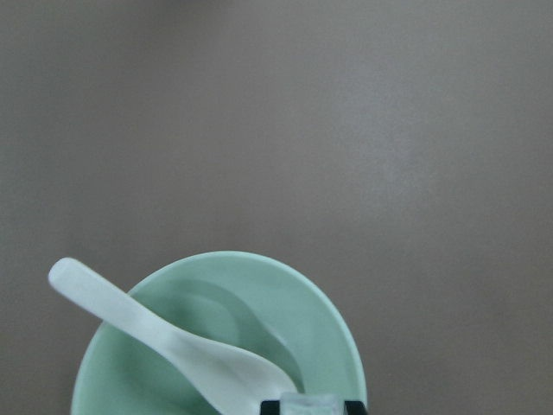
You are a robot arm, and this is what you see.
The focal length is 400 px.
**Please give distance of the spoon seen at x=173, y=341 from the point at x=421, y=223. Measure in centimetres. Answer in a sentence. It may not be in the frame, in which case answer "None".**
The 3D distance between the spoon seen at x=173, y=341 and the point at x=421, y=223 comes to 16.9 centimeters.

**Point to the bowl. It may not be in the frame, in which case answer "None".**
x=285, y=294

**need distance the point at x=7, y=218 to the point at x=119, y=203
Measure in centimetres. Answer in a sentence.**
The point at x=7, y=218 and the point at x=119, y=203 are 8.8 centimeters apart.

